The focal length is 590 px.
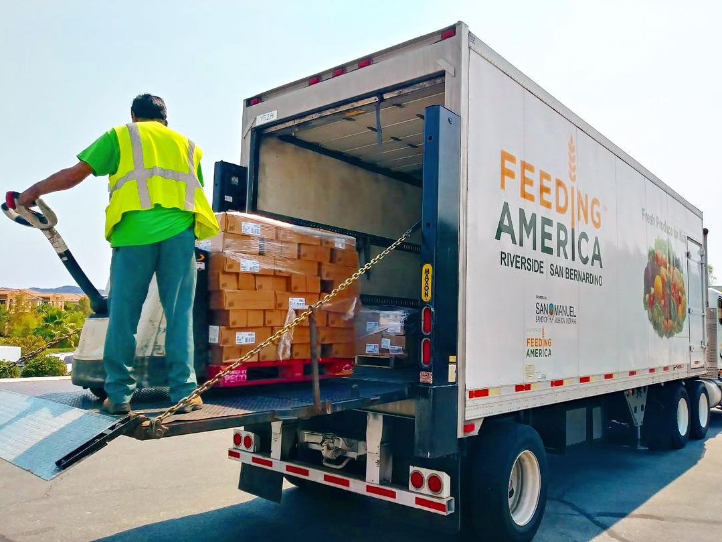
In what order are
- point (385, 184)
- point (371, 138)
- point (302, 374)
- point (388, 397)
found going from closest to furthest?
point (388, 397), point (302, 374), point (371, 138), point (385, 184)

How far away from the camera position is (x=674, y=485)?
6467mm

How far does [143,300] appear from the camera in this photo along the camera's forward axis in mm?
3159

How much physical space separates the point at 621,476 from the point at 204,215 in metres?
5.87

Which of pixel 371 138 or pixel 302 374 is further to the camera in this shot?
pixel 371 138

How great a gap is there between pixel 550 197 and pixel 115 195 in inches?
134

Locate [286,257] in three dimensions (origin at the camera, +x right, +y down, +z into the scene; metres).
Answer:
(-0.53, -0.10, 4.19)

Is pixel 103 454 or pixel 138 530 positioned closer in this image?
pixel 138 530

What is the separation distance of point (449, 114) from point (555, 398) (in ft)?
8.34

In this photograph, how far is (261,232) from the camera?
4062 millimetres

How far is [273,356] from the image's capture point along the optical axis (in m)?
4.02

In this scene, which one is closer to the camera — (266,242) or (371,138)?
(266,242)

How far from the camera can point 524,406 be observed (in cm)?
447

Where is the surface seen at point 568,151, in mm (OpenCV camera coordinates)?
(1850, -1063, 5267)

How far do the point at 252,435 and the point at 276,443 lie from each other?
0.98ft

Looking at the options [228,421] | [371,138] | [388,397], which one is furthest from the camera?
[371,138]

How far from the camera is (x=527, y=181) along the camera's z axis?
4641 millimetres

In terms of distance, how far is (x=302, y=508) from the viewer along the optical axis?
5301mm

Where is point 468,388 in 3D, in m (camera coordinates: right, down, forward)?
(0.70, 0.77, 3.88)

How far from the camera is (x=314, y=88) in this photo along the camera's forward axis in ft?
16.0

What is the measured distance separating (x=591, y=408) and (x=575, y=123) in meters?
2.92

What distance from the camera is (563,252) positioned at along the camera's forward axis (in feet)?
16.7

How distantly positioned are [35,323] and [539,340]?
86.4 ft
